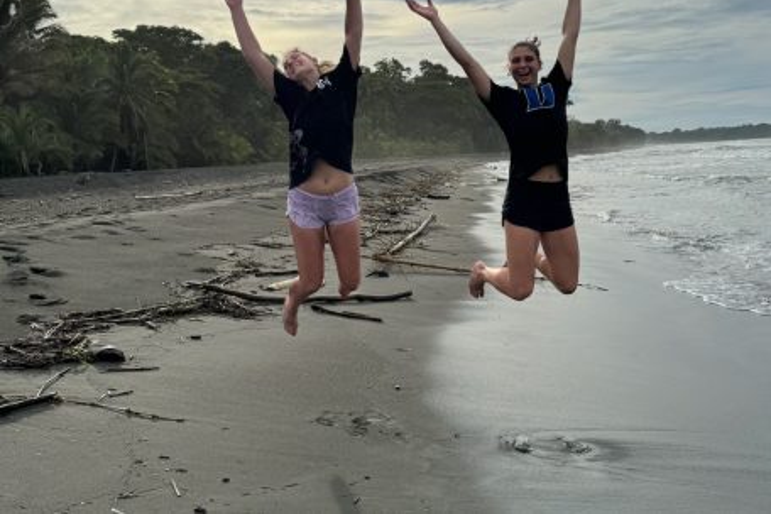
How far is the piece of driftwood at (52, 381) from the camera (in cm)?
550.4
